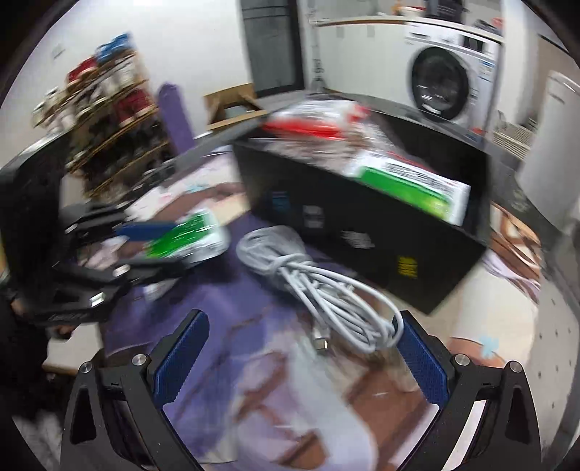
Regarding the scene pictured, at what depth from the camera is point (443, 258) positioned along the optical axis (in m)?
0.086

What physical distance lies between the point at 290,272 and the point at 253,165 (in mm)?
75

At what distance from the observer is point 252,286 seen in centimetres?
15.1

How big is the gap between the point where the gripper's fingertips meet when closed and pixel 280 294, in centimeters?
2.3

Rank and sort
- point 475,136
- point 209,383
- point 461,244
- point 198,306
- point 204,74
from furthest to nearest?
point 204,74 → point 475,136 → point 198,306 → point 209,383 → point 461,244

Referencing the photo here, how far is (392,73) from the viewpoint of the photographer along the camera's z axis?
110.9 cm

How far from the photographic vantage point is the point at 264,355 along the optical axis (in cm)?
12.1

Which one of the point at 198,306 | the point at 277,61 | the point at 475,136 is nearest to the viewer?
the point at 198,306

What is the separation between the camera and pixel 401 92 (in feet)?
3.766

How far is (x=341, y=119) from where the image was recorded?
0.130m

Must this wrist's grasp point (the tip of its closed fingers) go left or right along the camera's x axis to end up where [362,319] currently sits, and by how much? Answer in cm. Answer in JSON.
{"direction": "right", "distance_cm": 3.0}

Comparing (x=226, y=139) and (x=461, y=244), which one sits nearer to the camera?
(x=461, y=244)

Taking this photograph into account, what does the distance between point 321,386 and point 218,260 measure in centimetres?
11.8

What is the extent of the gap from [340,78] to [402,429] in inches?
90.73

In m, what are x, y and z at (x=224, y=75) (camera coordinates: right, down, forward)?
(-0.491, -1.131, 1.032)

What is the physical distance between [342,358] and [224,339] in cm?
7.3

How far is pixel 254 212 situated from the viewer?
0.185m

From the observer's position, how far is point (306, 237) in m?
0.156

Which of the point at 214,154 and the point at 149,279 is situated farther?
the point at 214,154

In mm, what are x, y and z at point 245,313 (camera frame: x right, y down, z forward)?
(-36, 41, 139)

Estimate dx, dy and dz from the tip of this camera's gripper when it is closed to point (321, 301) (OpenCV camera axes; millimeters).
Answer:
(10, -11, -17)

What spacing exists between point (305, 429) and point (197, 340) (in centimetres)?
7.5

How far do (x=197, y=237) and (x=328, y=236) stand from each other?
96mm

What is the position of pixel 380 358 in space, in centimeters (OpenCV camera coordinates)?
(4.7, 6.3, 11.3)

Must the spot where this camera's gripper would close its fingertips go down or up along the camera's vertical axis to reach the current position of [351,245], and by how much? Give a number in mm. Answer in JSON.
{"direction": "up", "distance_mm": 40}

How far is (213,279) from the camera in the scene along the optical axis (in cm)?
15.7

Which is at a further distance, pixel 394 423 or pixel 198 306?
pixel 198 306
